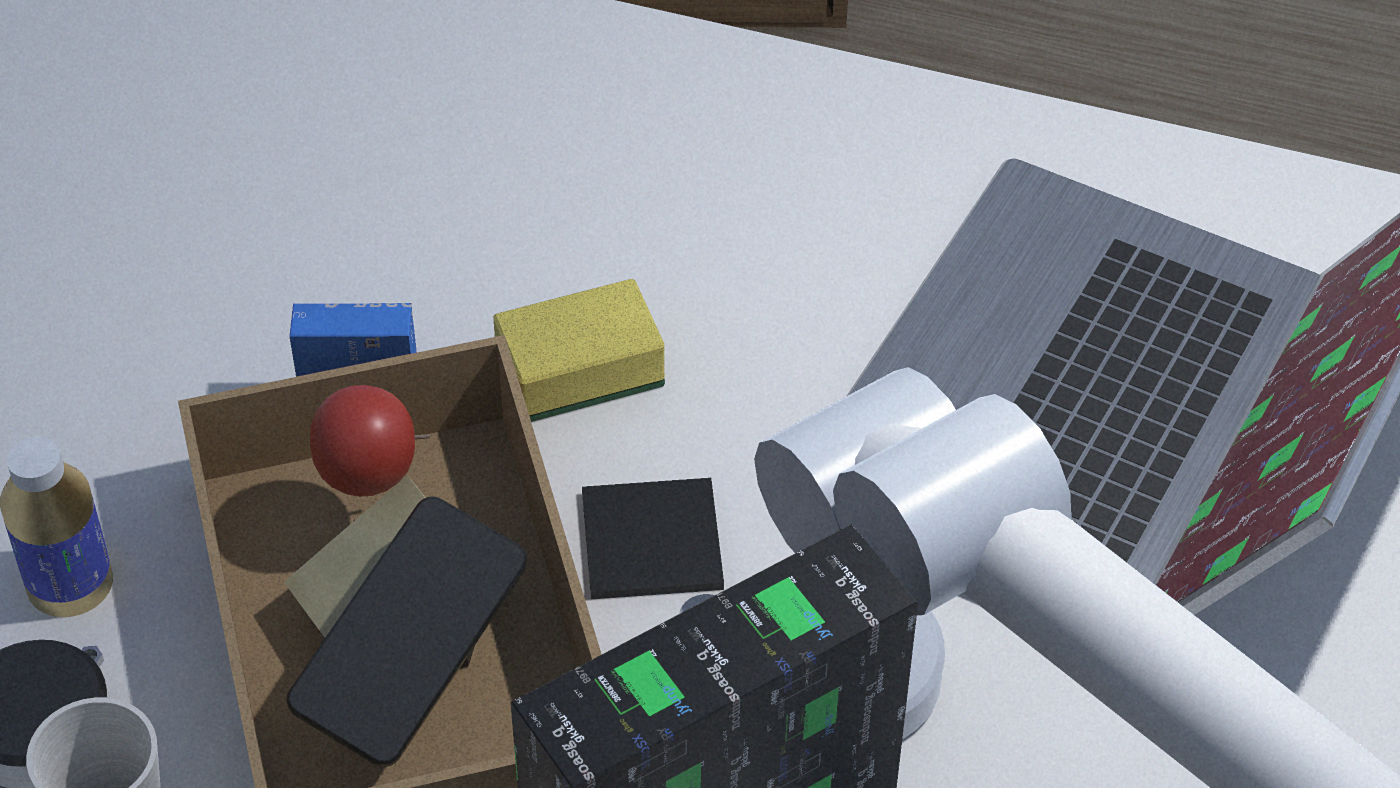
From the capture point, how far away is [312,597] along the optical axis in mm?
1596

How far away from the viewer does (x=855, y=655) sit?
1.292 meters

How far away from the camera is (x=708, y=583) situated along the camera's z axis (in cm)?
164.1

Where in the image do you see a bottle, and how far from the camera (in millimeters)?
(54, 530), 1568 millimeters

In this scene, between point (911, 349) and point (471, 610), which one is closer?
point (471, 610)

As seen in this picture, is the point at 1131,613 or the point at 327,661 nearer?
the point at 1131,613

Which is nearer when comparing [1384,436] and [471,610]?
[471,610]

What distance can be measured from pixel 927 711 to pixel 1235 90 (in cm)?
173.3

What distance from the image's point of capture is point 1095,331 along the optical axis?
176.3 centimetres

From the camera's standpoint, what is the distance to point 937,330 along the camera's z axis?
1764mm

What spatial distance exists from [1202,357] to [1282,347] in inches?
2.06

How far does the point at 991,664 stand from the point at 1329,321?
30.8 centimetres

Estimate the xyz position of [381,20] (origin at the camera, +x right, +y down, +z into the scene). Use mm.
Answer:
(-228, -267, 1964)

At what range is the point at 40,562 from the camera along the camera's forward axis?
62.57 inches

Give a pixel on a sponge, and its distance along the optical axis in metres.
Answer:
(583, 348), 1.714 metres

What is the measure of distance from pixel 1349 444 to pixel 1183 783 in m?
0.224

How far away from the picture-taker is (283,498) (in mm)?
1685

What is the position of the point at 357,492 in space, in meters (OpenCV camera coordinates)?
(-0.200, 0.057, 1.602)

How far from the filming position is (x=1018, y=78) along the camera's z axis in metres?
3.165
